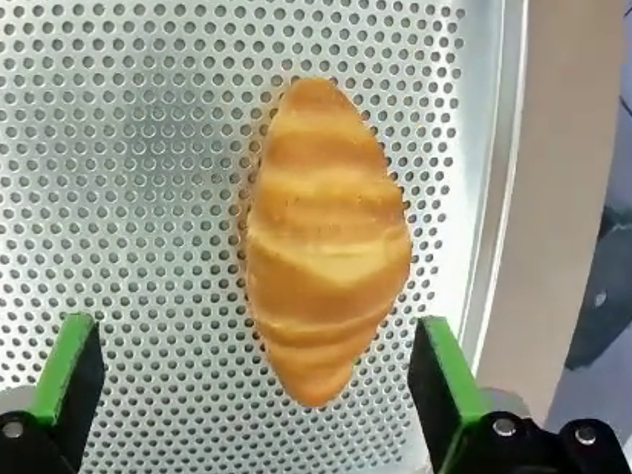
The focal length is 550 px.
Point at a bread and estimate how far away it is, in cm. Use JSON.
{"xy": [323, 233], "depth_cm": 19.8}
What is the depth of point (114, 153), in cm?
22.1
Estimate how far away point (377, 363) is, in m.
0.27
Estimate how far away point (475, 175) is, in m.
0.26
